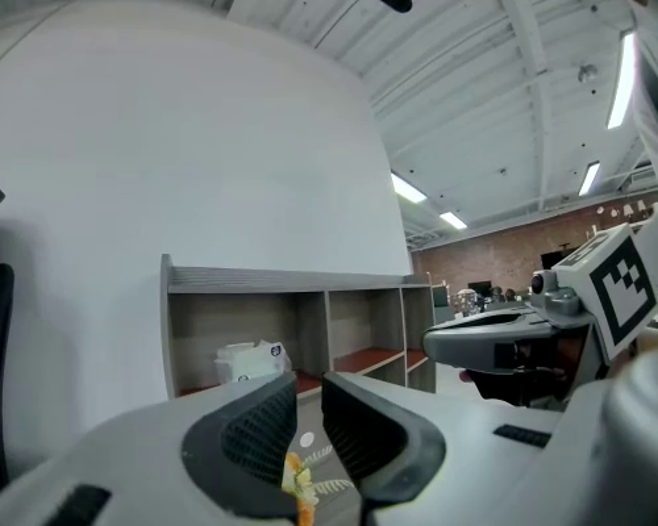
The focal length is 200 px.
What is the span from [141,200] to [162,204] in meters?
0.048

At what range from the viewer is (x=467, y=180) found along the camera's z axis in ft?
9.050

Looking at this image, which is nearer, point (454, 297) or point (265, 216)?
point (265, 216)

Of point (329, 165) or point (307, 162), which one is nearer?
point (307, 162)

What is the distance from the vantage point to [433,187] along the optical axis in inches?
117.49

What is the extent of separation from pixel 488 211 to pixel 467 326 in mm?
5090

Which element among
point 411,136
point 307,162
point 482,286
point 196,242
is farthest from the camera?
point 482,286

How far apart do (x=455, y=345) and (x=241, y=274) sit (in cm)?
41.3

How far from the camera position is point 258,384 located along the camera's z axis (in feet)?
0.267

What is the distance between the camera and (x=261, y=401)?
0.065m

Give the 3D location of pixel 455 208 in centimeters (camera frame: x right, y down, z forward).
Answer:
(260.1, -113.6, 373.7)

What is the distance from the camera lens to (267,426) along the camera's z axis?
0.067 metres

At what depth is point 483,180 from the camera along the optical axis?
271.5cm

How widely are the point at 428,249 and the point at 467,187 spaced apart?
7.609 feet

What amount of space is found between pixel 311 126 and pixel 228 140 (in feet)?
1.218

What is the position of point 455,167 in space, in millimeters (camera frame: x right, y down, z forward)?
(1793, -1350, 2473)

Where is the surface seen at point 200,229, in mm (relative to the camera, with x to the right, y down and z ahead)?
(-282, -79, 388)

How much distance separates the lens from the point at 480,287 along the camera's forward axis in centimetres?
399.0

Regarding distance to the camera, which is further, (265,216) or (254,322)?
(265,216)

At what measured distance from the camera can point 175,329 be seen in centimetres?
31.4

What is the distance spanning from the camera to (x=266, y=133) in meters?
0.561

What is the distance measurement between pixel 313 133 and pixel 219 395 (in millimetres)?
854

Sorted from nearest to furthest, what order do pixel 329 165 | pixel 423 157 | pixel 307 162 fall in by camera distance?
pixel 307 162, pixel 329 165, pixel 423 157
